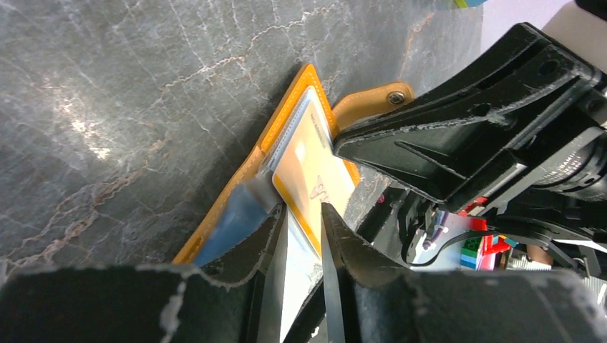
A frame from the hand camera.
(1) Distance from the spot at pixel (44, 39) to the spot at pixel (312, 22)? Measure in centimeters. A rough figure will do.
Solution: 12 centimeters
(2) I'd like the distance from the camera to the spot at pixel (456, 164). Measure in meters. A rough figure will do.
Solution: 0.19 meters
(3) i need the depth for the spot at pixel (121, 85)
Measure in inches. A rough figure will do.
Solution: 4 inches
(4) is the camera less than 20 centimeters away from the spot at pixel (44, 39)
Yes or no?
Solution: yes
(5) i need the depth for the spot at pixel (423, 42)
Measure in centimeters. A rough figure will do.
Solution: 30 centimeters
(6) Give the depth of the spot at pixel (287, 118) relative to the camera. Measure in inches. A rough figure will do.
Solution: 6 inches
